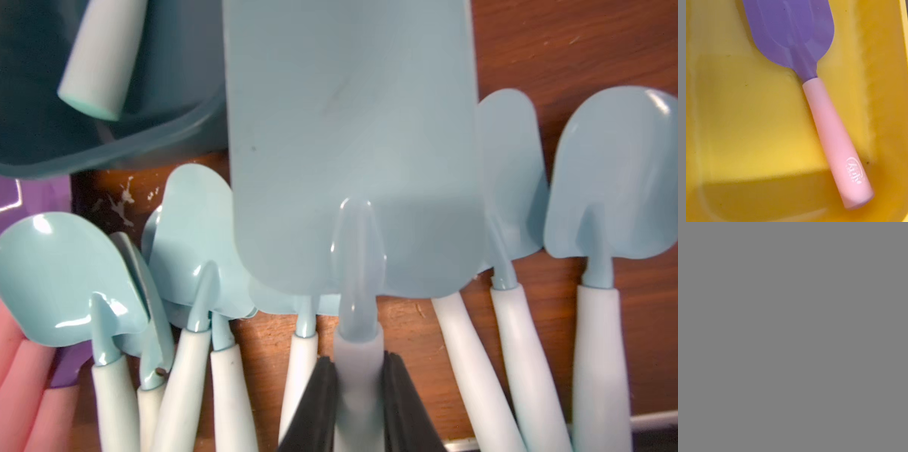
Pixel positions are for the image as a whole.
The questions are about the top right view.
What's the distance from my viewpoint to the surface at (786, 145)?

around 218 mm

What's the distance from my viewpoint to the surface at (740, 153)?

around 212 mm

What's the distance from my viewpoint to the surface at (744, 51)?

around 221 mm

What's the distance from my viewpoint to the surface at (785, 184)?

around 213 mm

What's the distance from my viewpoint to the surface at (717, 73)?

around 217 mm

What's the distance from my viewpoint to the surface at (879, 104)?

around 207 mm

